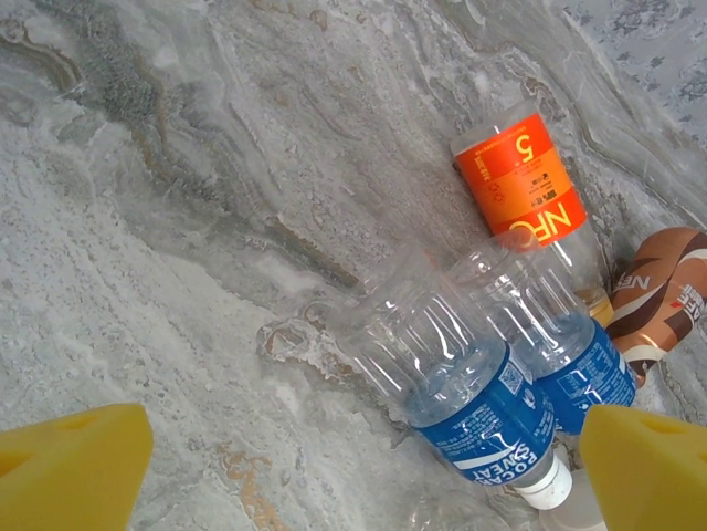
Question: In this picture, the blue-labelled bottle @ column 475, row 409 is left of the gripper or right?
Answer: right

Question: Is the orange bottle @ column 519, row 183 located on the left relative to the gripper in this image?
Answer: no

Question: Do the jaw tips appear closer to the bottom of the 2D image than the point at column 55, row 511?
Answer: no

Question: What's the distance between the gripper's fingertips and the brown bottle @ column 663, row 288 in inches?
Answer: 12.4

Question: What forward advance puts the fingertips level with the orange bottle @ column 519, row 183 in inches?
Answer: 7.6

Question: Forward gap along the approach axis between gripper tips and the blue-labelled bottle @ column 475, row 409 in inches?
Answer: 3.5

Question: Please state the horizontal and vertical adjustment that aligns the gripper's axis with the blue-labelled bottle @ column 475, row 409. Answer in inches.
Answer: 2.1 right, 3.1 down

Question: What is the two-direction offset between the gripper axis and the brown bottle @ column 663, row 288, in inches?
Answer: 8.6 right, 3.1 down

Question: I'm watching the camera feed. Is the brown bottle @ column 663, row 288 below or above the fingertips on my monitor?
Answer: above

